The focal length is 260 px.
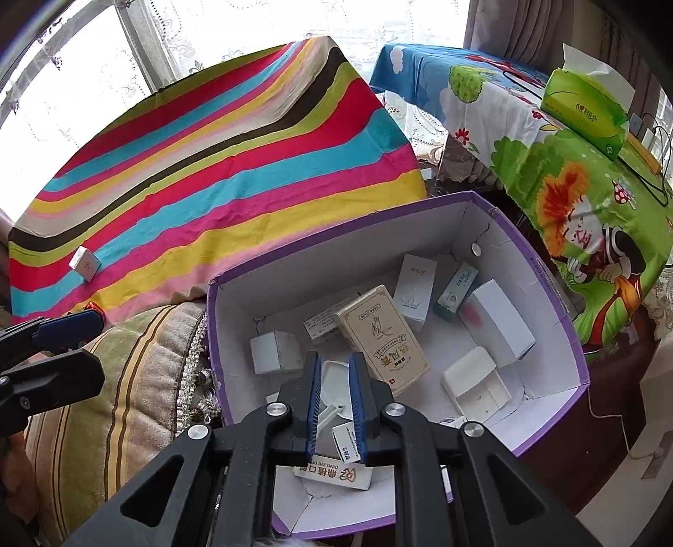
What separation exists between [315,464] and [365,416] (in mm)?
197

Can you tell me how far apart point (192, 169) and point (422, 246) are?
36.9cm

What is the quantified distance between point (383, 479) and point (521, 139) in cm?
42.9

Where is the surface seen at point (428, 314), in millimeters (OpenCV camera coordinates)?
(112, 29, 287)

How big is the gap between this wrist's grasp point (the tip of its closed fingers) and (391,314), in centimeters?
10.9

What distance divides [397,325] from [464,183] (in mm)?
961

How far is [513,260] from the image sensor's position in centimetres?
21.6

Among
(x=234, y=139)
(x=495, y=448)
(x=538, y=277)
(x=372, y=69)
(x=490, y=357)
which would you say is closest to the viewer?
(x=495, y=448)

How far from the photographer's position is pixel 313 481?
217 mm

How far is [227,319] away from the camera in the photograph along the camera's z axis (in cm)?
22.9

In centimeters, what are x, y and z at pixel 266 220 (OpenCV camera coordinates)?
(-6.8, -7.3, 25.7)

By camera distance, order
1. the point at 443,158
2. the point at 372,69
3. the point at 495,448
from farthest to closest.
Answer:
the point at 443,158 > the point at 372,69 > the point at 495,448

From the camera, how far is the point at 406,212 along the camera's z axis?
23.5 centimetres

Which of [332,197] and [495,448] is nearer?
[495,448]

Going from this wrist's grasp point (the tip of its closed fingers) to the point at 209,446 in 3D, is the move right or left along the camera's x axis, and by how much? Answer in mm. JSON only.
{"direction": "left", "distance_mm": 37}

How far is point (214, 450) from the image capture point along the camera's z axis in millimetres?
60

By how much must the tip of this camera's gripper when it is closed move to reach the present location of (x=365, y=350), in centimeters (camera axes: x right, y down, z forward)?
(2.8, 1.5, 8.9)

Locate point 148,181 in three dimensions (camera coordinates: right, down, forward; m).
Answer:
(-0.348, -0.207, 0.368)

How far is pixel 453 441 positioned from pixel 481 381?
222 mm

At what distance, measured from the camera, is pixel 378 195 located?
255 millimetres

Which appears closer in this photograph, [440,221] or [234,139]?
[440,221]

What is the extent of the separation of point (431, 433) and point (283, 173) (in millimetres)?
310

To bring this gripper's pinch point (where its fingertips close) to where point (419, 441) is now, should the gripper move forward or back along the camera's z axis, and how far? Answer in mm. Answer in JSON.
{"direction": "back", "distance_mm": 68}

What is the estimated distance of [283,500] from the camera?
0.527ft

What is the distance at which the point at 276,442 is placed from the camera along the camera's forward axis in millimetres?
67

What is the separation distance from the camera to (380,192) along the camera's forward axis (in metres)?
0.257

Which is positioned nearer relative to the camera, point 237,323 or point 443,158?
point 237,323
